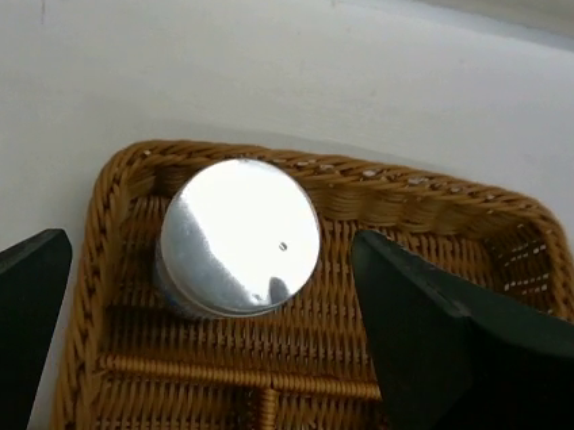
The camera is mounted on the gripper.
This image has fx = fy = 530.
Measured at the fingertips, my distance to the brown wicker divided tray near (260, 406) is 0.156 m.
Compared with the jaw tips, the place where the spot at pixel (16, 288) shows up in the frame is lower.
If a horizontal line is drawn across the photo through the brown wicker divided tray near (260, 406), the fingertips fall above it.
